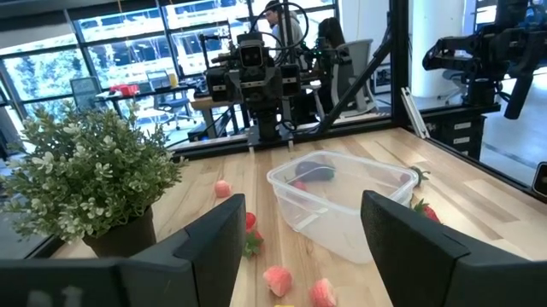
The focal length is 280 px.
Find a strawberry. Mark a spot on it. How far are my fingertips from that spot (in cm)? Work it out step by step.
Where the fingertips would meet: pixel (301, 205), depth ≈ 11.0 cm
Strawberry: pixel (278, 277), depth ≈ 29.5 cm
Forward = object depth − fingertip depth = 29.5 − 11.0 = 18.5 cm
Right of the fingertips ≈ -0.8 cm
Down from the fingertips ≈ 11.0 cm
Straight-line distance = √(forward² + right² + down²) = √(18.5² + (-0.8)² + 11.0²) = 21.5 cm
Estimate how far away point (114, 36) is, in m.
3.473
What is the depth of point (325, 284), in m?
0.272
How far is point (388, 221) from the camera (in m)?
0.084
